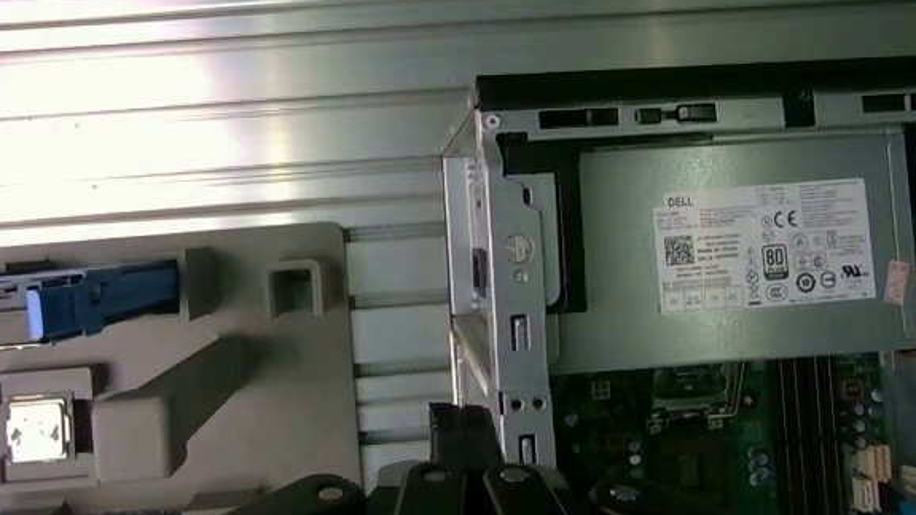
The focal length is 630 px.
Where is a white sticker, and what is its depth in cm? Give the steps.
Pixel: (763, 244)
Endpoints: (656, 254), (869, 238)
Span in the image = √((869 − 656)² + (254 − 238)²) = 214 px
True span ≈ 7.7 cm
Depth = focal length × true span / span in the image = 630 × 7.7 / 214 = 22.7 cm
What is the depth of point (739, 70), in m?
0.21
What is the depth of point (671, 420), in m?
0.35
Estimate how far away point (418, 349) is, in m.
0.37
